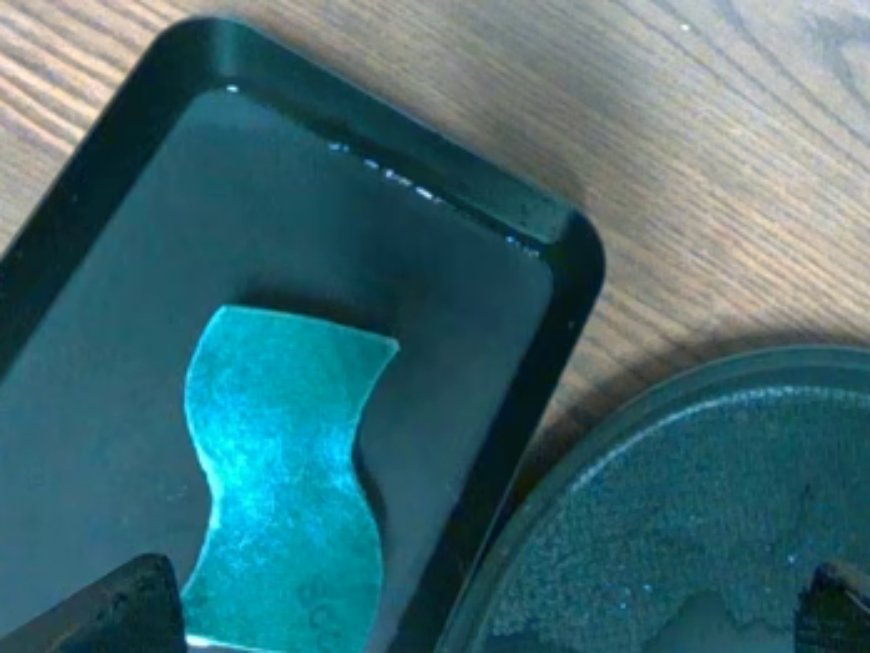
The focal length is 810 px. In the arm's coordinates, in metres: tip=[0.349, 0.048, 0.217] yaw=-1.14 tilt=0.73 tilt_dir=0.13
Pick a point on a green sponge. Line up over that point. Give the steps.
Green sponge: at (282, 372)
Spot straight below the gripper: (340, 540)
Gap right in the picture ≈ -0.023 m
Gap up in the picture ≈ 0.058 m
Picture right, in the arm's axes = (cos(yaw), sin(yaw)) = (cos(-1.14), sin(-1.14)) = (0.418, -0.909)
Picture up, in the arm's axes = (-sin(yaw), cos(yaw)) = (0.909, 0.418)
Move = gap right × picture right + gap up × picture up = -0.023 × (0.418, -0.909) + 0.058 × (0.909, 0.418) = (0.043, 0.045) m
New position = tip + move = (0.349, 0.048) + (0.043, 0.045) = (0.392, 0.093) m
Distance to move = √(0.043² + 0.045²) = 0.062 m
Lined up before moving (within 0.02 m)? 0.062 ≥ 0.02, so no
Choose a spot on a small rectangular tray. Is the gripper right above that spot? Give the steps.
Small rectangular tray: at (255, 190)
Spot straight below the gripper: (340, 540)
Gap right in the picture ≈ -0.038 m
Gap up in the picture ≈ 0.135 m
Picture right, in the arm's axes = (cos(yaw), sin(yaw)) = (cos(-1.14), sin(-1.14)) = (0.418, -0.909)
Picture up, in the arm's axes = (-sin(yaw), cos(yaw)) = (0.909, 0.418)
Move = gap right × picture right + gap up × picture up = -0.038 × (0.418, -0.909) + 0.135 × (0.909, 0.418) = (0.107, 0.091) m
New position = tip + move = (0.349, 0.048) + (0.107, 0.091) = (0.456, 0.139) m
Distance to move = √(0.107² + 0.091²) = 0.140 m
Lined up (within 0.02 m)? 0.140 ≥ 0.02, so no
